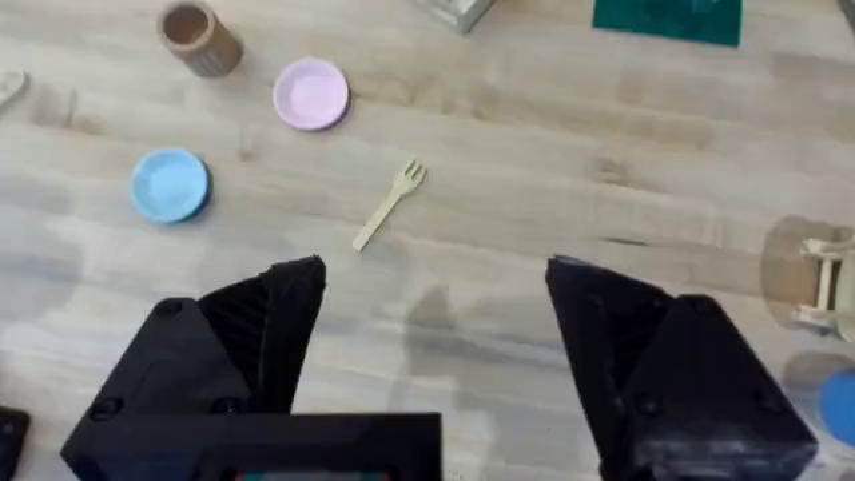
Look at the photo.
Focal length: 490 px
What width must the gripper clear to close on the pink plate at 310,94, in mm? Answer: 82 millimetres.
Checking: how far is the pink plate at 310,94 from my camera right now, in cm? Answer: 52.1 centimetres.
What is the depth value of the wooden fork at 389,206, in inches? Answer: 19.7 inches.
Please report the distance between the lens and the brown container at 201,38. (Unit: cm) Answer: 47.7 centimetres.
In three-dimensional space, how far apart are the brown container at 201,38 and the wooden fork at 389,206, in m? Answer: 0.246 metres.
